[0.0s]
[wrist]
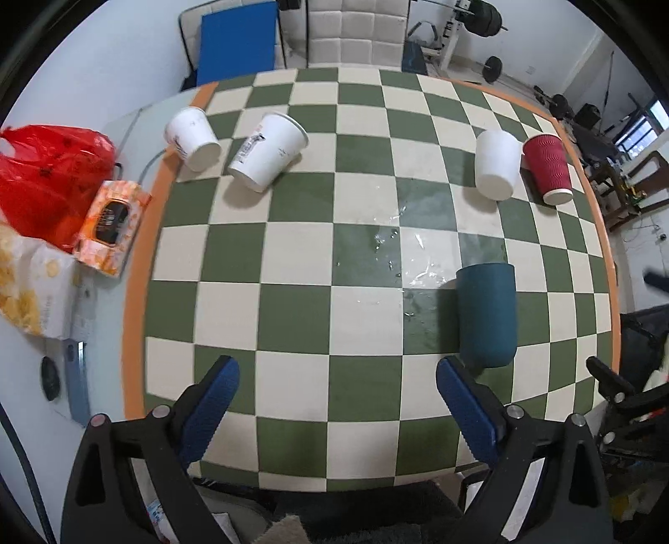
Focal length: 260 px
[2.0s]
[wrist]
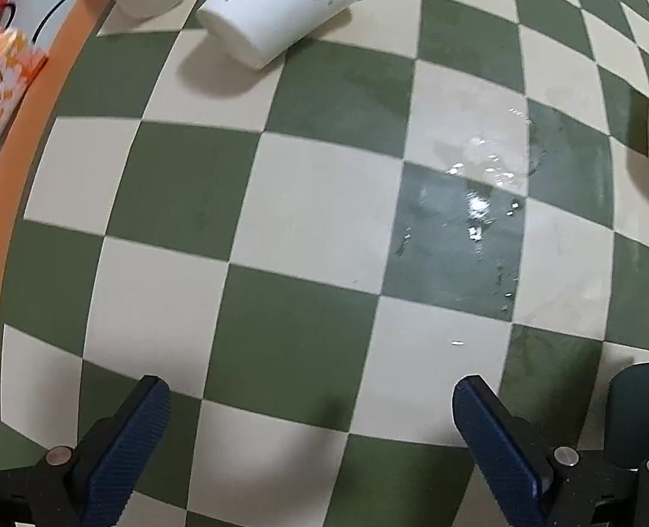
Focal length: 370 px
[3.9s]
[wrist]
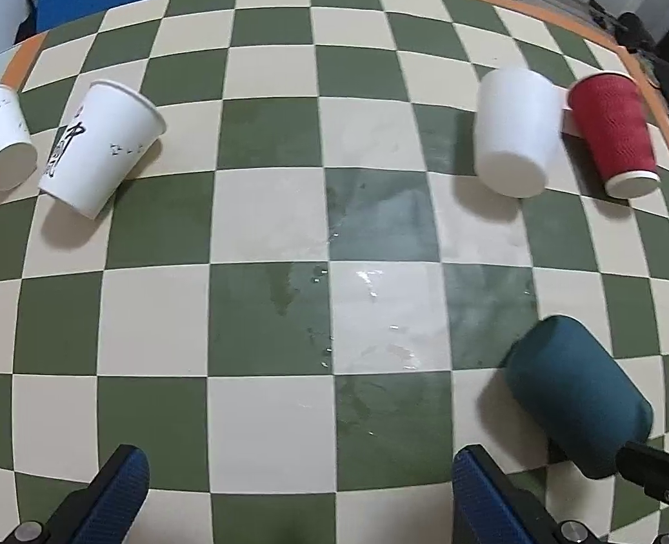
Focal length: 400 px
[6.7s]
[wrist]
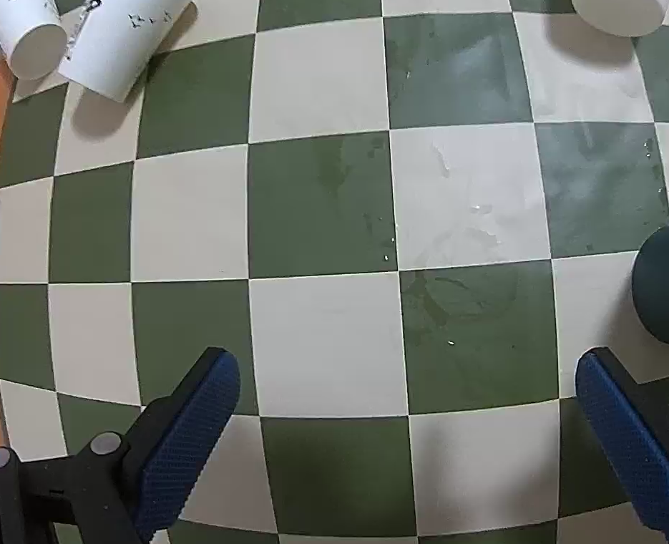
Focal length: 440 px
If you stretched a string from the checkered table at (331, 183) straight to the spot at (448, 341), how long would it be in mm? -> 101
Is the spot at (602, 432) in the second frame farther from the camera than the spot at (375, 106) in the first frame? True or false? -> False
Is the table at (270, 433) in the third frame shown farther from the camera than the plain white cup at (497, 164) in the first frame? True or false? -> False
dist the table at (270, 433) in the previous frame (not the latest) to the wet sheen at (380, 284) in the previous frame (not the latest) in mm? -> 120
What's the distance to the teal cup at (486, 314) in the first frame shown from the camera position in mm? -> 224
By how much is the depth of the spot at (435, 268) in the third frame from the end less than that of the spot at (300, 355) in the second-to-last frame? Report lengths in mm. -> 55
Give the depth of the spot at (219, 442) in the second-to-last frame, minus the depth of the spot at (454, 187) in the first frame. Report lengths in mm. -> -95
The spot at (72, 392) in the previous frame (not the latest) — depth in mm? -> 219
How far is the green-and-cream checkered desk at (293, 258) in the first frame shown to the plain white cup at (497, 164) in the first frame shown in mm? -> 290
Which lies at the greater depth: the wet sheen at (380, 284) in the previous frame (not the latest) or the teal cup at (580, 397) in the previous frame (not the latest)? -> wet sheen
